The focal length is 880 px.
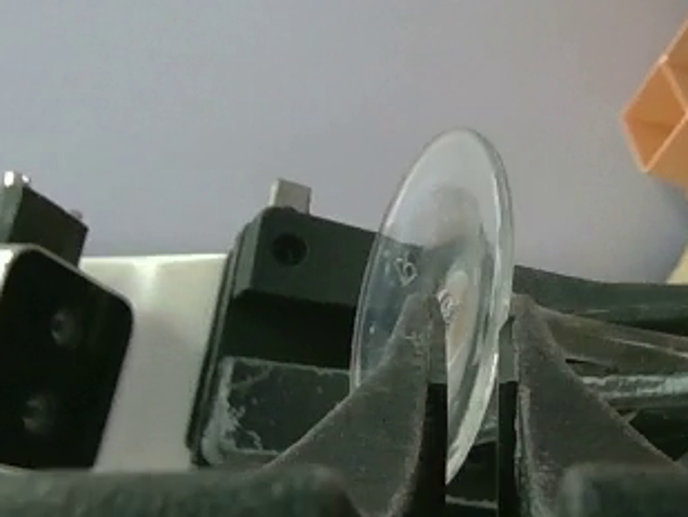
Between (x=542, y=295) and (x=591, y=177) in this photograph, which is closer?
(x=542, y=295)

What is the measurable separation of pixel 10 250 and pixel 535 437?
0.128 m

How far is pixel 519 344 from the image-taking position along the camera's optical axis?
0.115 metres

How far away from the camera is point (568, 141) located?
2.430 feet

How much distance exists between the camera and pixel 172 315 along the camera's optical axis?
0.215m

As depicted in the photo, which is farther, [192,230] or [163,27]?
[192,230]

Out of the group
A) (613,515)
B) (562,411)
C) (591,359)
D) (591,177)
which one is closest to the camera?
(613,515)

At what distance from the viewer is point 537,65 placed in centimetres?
70.6

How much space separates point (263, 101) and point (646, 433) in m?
0.574

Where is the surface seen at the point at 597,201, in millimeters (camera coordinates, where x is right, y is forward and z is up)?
(230, 771, 51)

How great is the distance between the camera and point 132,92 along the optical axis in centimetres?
71.2

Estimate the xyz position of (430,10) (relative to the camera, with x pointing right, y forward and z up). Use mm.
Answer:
(69, 681, 196)

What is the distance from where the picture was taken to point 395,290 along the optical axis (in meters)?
0.182

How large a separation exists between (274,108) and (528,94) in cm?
21.0

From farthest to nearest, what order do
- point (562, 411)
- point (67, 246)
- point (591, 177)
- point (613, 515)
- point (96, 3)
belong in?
point (591, 177) > point (96, 3) > point (67, 246) > point (562, 411) > point (613, 515)

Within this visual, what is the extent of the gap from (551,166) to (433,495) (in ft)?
2.342

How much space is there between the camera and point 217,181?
75.3 centimetres

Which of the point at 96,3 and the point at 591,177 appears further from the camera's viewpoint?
the point at 591,177

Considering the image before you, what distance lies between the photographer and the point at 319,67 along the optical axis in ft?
2.310

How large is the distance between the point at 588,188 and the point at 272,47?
0.301 metres

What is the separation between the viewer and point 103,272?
0.686 ft

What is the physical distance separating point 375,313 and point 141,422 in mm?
61

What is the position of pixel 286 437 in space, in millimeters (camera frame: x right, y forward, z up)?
(-11, 187, -37)
